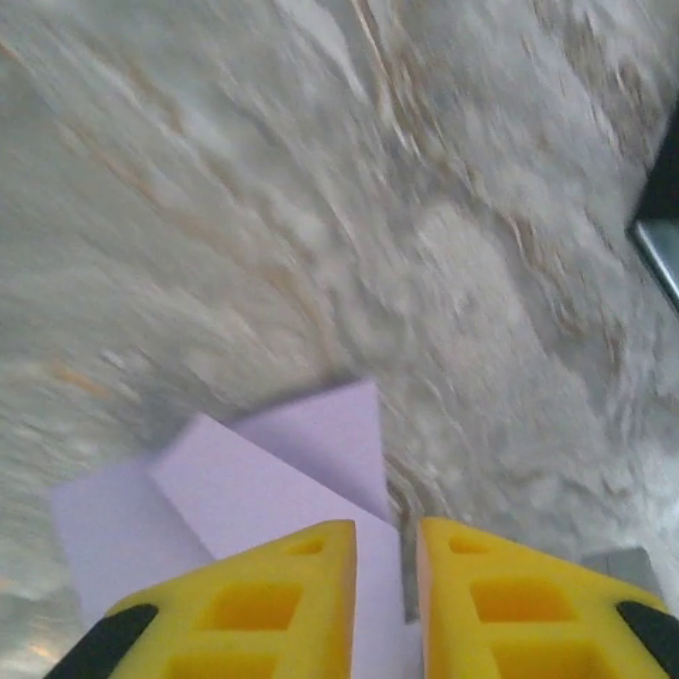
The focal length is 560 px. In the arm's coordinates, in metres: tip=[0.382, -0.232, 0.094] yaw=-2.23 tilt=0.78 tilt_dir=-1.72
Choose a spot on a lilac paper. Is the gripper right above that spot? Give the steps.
Lilac paper: at (235, 494)
Spot straight below the gripper: (199, 447)
Error right in the image ≈ 0.009 m
Error up in the image ≈ -0.015 m
Image right, in the arm's axes = (cos(yaw), sin(yaw)) = (cos(-2.23), sin(-2.23)) = (-0.612, -0.790)
Image up, in the arm's axes = (-sin(yaw), cos(yaw)) = (0.790, -0.612)
Move = error right × image right + error up × image up = 0.009 × (-0.612, -0.790) + (-0.015) × (0.790, -0.612) = (-0.017, 0.002) m
Goal = tip + move = (0.382, -0.232) + (-0.017, 0.002) = (0.365, -0.230) m
Length of the move = √((-0.017)² + 0.002²) = 0.017 m
Lined up (within 0.02 m)? 0.017 < 0.02, so yes
